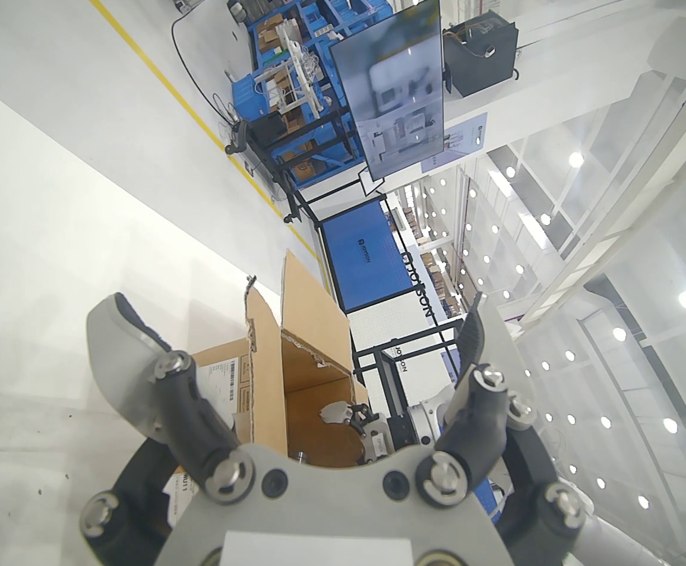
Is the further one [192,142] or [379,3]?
[379,3]

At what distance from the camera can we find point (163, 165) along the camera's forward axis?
4.832 feet

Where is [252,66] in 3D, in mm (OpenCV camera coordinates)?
(-1249, -2998, 3797)

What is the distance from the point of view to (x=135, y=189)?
4.067 feet

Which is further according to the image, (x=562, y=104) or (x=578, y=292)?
(x=578, y=292)

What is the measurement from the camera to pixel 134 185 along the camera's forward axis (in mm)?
1246

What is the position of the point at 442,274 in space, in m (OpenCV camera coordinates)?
(2.096, -0.174, 6.006)

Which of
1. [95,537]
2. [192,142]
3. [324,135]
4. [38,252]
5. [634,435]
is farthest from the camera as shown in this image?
[634,435]

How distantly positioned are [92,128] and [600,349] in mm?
6661

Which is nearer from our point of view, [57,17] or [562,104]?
[57,17]

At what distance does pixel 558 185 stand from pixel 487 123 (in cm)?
197.6

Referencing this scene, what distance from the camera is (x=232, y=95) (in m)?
2.761

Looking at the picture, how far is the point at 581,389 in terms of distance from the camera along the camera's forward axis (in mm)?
5043

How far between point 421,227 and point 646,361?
13.521 ft

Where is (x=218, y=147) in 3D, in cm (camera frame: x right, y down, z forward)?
(-96.0, -104.8, 214.7)

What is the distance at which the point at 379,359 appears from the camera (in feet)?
3.779

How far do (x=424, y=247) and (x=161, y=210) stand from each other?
513.6cm

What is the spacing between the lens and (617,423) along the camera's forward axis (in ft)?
14.524

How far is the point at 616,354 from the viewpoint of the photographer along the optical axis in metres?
4.354

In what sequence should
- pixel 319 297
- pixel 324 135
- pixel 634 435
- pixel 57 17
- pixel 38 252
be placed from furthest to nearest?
1. pixel 634 435
2. pixel 324 135
3. pixel 57 17
4. pixel 319 297
5. pixel 38 252

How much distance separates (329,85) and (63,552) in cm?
348.0

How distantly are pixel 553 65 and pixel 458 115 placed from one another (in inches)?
46.48

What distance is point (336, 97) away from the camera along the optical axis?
2.682 metres
